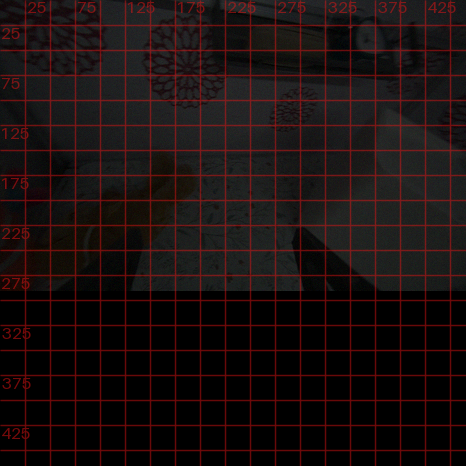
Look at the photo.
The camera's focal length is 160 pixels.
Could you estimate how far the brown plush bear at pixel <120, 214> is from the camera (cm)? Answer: 31.5
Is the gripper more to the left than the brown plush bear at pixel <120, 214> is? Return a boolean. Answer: false
